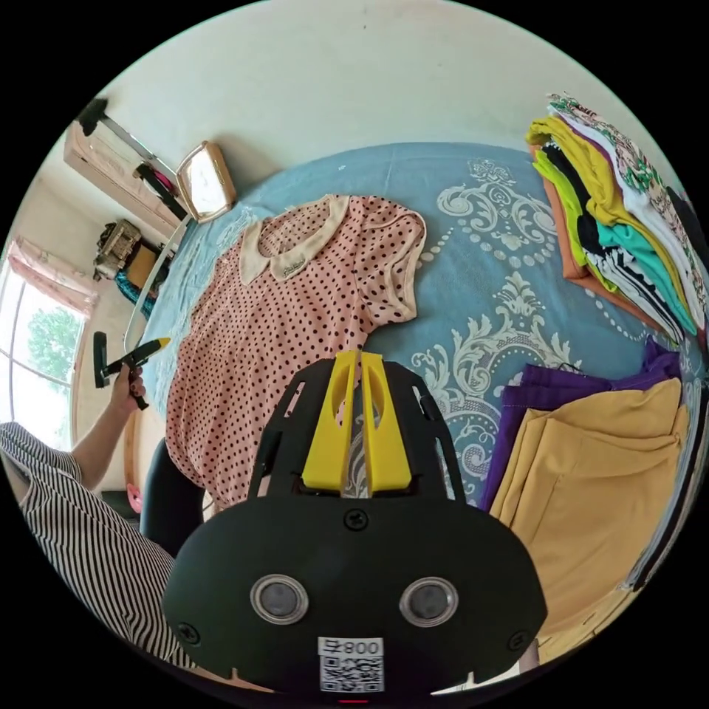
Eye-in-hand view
camera range to the spot at (230, 367) = 0.40 metres
range the spot at (495, 281) to the spot at (210, 337) = 0.64 metres
measured depth of the spot at (198, 419) = 0.41 metres
the spot at (495, 281) depth estimate = 0.26 metres
extra camera distance the spot at (210, 337) compared to the spot at (252, 423) = 0.13 metres
the spot at (285, 300)/the spot at (229, 266) closer to camera = the spot at (285, 300)
